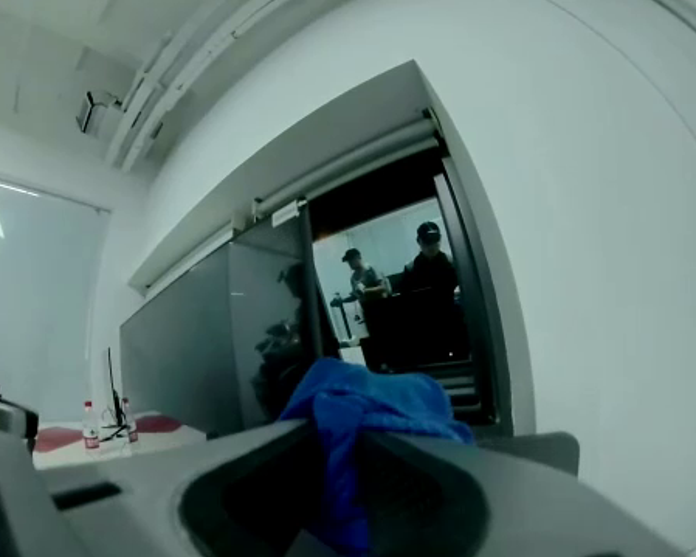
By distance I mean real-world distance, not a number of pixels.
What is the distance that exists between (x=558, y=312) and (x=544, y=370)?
0.249 ft

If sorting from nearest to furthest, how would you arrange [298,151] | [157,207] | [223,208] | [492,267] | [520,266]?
[520,266], [492,267], [298,151], [223,208], [157,207]

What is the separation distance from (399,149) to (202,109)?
192.0cm

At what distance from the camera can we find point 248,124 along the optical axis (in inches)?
32.29

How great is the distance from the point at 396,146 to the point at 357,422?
2.490ft

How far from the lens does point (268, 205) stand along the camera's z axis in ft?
2.91

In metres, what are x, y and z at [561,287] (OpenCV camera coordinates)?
(0.281, 0.005, 0.248)

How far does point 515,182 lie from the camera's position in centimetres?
30.9

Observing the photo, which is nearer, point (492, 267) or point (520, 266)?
point (520, 266)

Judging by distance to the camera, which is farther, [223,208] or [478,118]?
[223,208]

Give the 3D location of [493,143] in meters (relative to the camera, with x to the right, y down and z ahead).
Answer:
(0.243, -0.232, 0.339)

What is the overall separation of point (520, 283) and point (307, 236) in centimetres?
29.1

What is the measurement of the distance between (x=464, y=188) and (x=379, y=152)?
0.28 meters

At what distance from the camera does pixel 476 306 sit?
0.57 meters

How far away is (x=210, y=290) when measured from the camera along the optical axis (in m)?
0.18

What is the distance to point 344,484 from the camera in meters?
0.09

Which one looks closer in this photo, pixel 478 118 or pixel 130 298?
pixel 478 118

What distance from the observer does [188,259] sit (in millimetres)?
1151

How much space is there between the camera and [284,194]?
849 mm

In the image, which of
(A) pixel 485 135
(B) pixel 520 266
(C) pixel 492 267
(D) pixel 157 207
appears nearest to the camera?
(B) pixel 520 266

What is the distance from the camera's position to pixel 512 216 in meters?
0.30

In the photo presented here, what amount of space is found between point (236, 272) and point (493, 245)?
0.41 meters

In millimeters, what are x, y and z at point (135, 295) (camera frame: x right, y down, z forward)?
(-1675, 91, 1468)
